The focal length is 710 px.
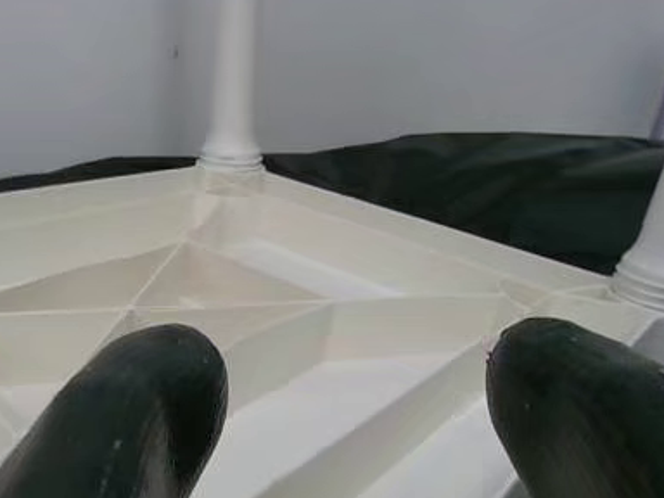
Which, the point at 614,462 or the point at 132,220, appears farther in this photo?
the point at 132,220

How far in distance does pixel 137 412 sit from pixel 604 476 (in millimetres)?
48

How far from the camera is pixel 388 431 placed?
0.747 feet

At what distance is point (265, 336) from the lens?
0.898ft

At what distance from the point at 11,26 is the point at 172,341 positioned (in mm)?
494

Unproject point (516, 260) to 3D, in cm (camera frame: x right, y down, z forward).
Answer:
(9.3, 0.6, 36.1)

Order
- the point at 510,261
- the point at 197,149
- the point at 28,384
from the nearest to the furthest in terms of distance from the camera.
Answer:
the point at 28,384 → the point at 510,261 → the point at 197,149

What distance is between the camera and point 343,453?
21.0cm

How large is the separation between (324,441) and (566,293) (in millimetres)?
158

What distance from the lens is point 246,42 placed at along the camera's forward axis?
1.465 ft

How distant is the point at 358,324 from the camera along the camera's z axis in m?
0.308

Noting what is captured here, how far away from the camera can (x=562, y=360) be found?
85 millimetres

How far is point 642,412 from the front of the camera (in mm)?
70

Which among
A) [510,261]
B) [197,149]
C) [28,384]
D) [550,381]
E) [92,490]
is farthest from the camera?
[197,149]

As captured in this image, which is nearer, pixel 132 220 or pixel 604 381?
pixel 604 381

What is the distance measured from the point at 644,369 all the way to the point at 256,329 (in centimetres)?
20.5

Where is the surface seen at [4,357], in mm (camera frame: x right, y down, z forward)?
(-119, 39, 249)

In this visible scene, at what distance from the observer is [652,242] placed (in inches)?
13.31

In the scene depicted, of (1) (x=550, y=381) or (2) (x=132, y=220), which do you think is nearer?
(1) (x=550, y=381)

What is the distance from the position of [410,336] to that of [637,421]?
24.7 centimetres

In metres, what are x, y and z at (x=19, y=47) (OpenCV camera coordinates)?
(-0.226, -0.146, 0.511)

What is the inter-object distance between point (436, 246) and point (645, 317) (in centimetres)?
10.7

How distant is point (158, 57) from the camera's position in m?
0.585
